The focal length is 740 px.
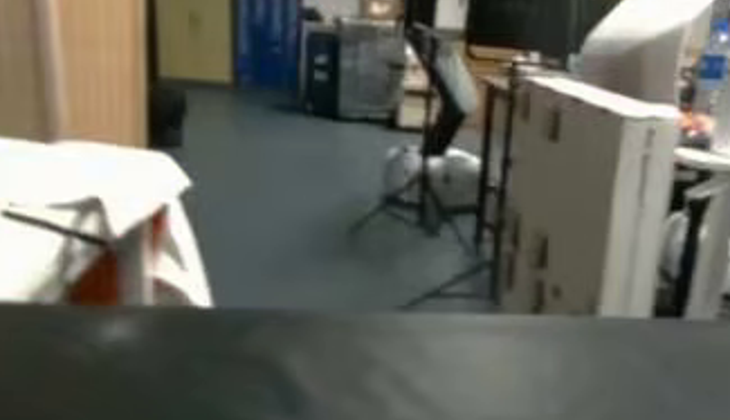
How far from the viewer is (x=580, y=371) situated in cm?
51.4

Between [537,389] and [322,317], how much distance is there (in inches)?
7.31

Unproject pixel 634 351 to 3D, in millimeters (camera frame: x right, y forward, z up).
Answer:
(211, 548, -110)

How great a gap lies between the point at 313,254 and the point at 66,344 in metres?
2.58

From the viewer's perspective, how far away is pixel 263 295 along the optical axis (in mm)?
2673

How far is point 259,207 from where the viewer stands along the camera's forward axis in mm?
3730

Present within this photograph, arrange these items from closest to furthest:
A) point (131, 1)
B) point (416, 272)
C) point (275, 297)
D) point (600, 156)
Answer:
point (600, 156)
point (131, 1)
point (275, 297)
point (416, 272)

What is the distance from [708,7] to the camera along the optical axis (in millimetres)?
2240

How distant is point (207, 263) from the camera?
298.0 centimetres

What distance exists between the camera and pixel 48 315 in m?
0.58

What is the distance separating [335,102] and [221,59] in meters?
1.68

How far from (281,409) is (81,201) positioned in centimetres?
47.9

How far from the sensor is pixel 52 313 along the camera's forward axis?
584 millimetres

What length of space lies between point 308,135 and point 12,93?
3.57 metres

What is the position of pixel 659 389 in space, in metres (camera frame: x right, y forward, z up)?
(0.208, 0.491, -0.127)

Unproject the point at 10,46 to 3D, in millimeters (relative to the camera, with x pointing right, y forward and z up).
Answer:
(-845, 1980, 386)

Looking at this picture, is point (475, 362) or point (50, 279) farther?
point (50, 279)

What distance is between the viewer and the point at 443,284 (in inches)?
106.69

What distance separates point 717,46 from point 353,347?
1253 mm

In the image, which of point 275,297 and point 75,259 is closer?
point 75,259

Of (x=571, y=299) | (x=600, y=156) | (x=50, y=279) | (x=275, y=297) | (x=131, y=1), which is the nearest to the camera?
(x=50, y=279)

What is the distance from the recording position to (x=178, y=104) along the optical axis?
503.3cm

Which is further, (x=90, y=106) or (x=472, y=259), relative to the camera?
(x=472, y=259)
